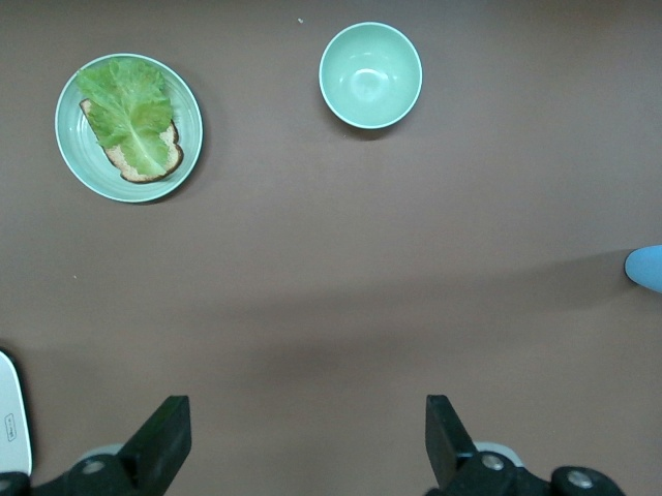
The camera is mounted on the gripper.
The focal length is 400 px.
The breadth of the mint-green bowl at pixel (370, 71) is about 13.6 cm.
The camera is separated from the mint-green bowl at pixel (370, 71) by 55.8 cm.
